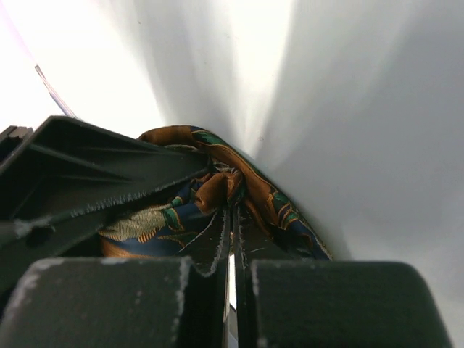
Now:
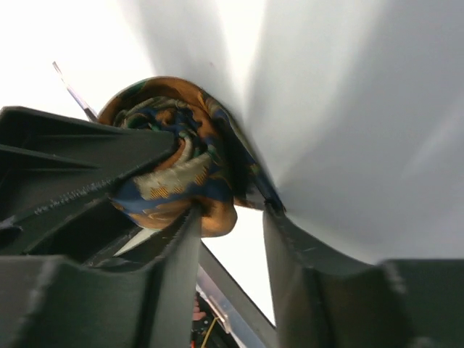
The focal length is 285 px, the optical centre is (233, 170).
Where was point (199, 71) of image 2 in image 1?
[235, 130]
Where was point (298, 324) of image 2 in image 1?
on the gripper
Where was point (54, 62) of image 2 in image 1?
[36, 65]
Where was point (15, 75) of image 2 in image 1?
out of view
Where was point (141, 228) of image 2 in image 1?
hidden
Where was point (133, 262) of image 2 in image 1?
on the gripper
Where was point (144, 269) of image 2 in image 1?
on the gripper
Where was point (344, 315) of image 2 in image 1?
on the gripper
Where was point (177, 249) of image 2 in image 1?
on the gripper
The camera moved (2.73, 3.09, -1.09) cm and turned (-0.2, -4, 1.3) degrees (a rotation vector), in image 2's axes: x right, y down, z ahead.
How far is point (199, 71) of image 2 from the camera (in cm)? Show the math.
Match in image 1: (235, 130)
Lens distortion: small
Without the rotation = (235, 130) rotated by (0.2, 4, -1.3) degrees = (254, 129)
Shift in y = 129 - 71 = 58 px
Pixels from centre = 129 - 170 = -41 px
Depth = (focal length * move down - pixels from centre * move ahead) / shift = (285 * 3.09 - (-41) * (-1.09)) / 58 = (880.65 - 44.69) / 58 = 835.96 / 58 = 14.4 cm
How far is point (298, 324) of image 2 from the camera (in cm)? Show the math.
Match in image 1: it moves with the camera, so can't triangulate
Depth by eye ≈ 7.1 cm
